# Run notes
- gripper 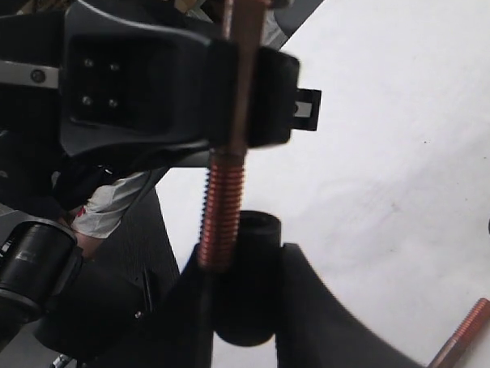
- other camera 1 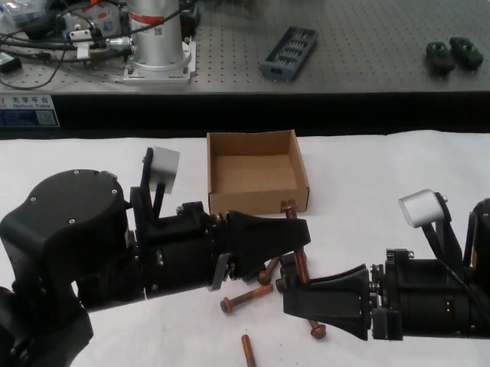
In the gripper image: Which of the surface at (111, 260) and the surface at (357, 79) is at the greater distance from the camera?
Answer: surface at (111, 260)
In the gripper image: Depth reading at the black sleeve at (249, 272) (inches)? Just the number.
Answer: 4.2
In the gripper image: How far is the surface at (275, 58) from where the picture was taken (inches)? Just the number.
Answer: 3.8
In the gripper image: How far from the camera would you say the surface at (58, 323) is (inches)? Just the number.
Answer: 16.7
